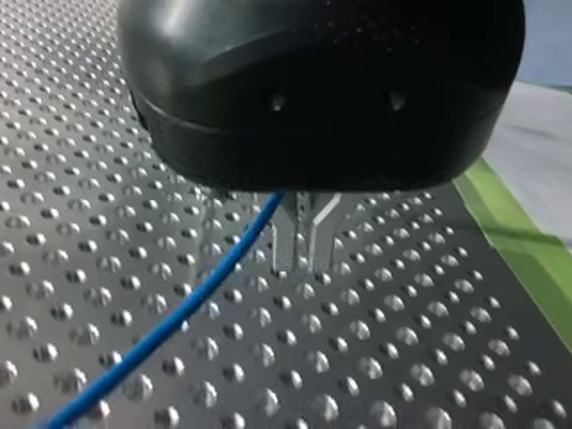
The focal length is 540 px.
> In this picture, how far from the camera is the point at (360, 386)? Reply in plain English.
Roughly 18.8 cm from the viewpoint.
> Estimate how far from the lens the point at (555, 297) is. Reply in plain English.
26.9 cm or so.
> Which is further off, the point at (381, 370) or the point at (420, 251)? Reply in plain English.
The point at (420, 251), it's more distant.
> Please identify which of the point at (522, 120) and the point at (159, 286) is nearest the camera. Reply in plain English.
Pretty sure it's the point at (159, 286).
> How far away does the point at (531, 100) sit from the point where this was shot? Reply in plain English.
About 65.8 cm from the camera.
